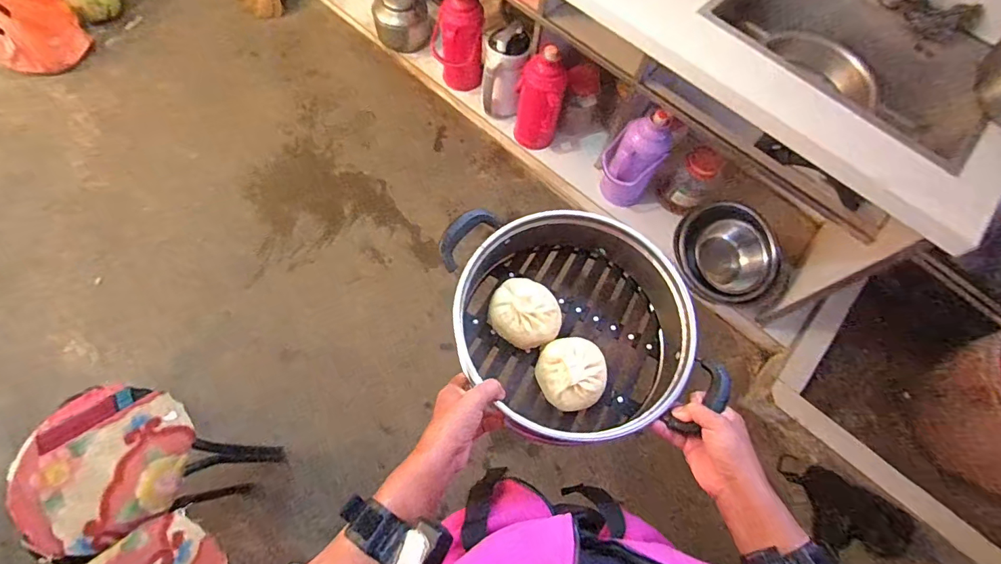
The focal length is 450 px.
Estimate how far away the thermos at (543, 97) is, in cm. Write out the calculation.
Opposite edges: (549, 43), (531, 149)
Physical size across the line of sight ≈ 36.9 cm
Size in the image = √((549 - 531)² + (149 - 43)²) = 108 px
Depth = focal length × physical size / size in the image = 450 × 36.9 / 108 = 153.8 cm
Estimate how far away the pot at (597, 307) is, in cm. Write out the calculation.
Opposite edges: (462, 371), (726, 371)
Physical size across the line of sight ≈ 33.9 cm
Size in the image = 726 - 462 = 264 px
Depth = focal length × physical size / size in the image = 450 × 33.9 / 264 = 57.8 cm
